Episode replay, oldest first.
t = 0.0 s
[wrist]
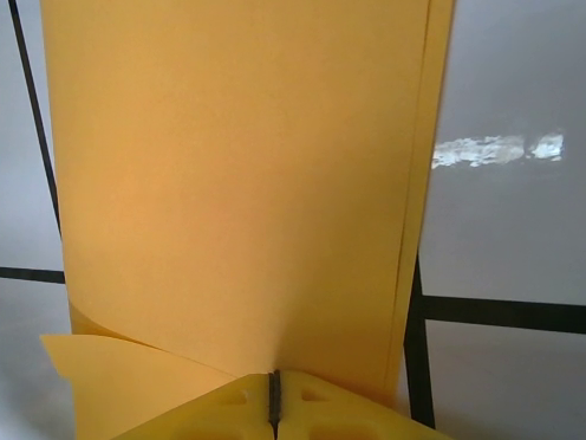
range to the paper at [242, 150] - 8.6 cm
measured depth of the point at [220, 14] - 8.3 cm
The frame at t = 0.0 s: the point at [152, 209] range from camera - 10.2 cm
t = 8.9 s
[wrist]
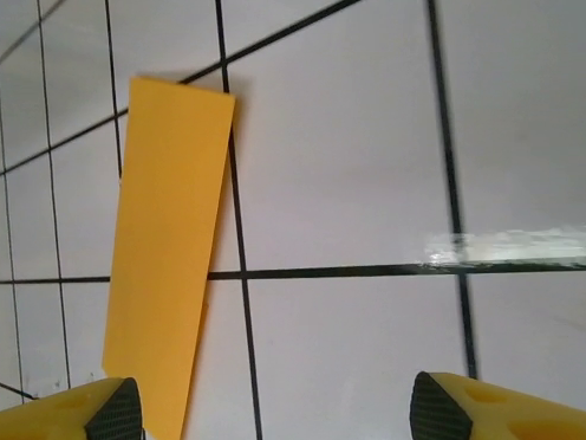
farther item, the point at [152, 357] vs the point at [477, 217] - The point at [152, 357]
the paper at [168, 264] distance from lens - 25.1 cm
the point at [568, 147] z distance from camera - 13.2 cm
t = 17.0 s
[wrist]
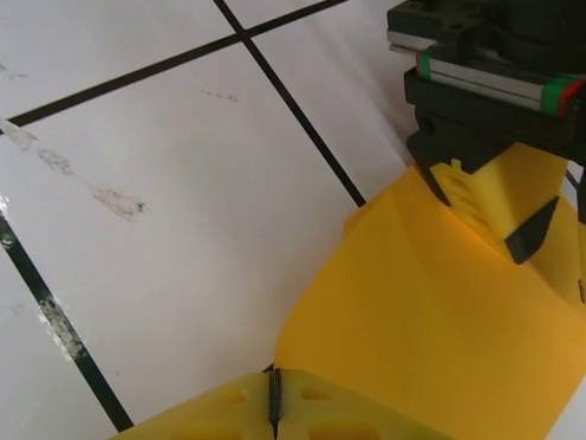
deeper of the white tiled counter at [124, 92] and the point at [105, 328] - The white tiled counter at [124, 92]
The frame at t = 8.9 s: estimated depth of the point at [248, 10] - 20.8 cm
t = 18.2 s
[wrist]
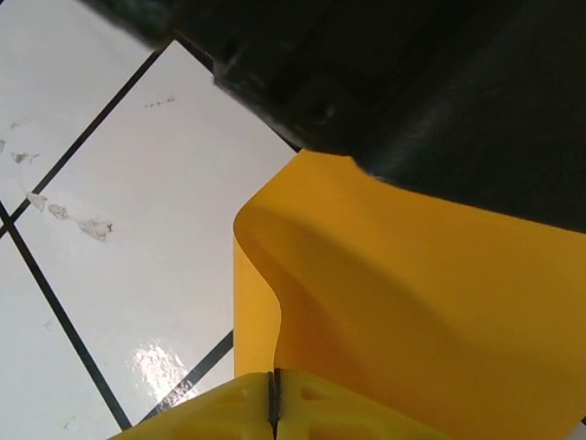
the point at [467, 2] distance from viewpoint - 5.3 cm
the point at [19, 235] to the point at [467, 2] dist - 17.8 cm
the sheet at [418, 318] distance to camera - 12.1 cm
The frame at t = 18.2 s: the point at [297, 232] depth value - 13.6 cm
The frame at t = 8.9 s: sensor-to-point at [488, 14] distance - 14.4 cm
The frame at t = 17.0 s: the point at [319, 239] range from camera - 15.3 cm
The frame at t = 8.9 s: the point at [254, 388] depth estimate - 21.2 cm
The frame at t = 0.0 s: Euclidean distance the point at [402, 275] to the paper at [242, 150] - 3.6 cm
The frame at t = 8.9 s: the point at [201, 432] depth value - 23.8 cm
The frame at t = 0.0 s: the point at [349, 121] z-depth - 7.4 cm
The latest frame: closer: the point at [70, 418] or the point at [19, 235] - The point at [70, 418]
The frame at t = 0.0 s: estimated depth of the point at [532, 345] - 6.7 cm
